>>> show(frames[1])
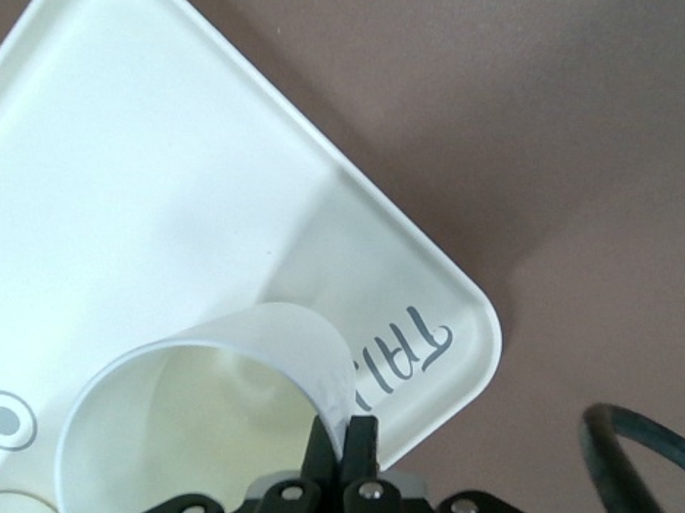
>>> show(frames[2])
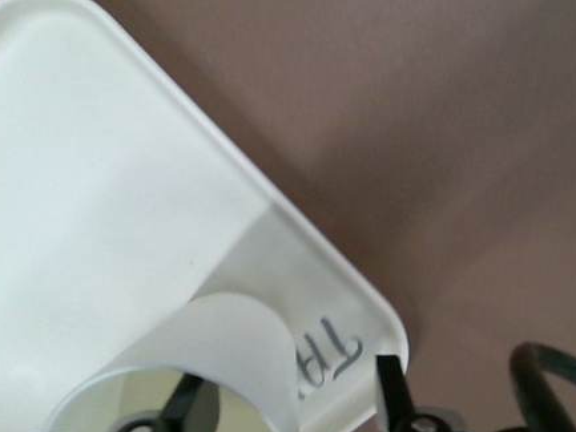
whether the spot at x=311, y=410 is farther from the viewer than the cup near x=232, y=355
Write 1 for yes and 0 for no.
1
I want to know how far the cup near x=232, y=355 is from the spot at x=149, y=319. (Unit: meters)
Roughly 0.088 m in a straight line.
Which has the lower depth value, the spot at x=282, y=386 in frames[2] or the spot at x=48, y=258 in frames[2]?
Should be the spot at x=282, y=386 in frames[2].
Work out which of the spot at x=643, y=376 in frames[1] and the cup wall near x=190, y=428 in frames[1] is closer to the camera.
The cup wall near x=190, y=428 in frames[1] is the nearer one.
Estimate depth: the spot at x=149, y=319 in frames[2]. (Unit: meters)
Looks like 0.233 m.
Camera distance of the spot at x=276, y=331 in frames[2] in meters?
The depth is 0.203 m.
